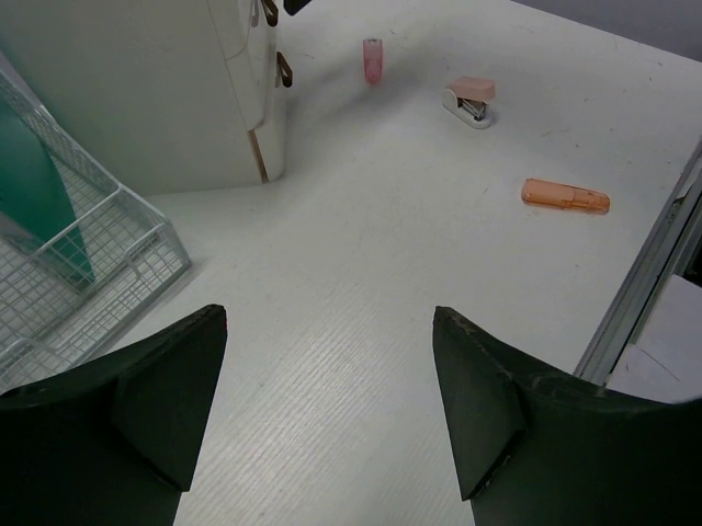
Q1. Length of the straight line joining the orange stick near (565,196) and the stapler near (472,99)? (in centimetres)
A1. Around 15.3 centimetres

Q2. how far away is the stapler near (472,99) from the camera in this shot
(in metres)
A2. Around 0.487 metres

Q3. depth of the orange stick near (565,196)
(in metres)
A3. Around 0.434 metres

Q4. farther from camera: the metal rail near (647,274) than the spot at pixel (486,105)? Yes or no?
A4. No

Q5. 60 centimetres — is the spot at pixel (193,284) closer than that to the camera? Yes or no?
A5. Yes

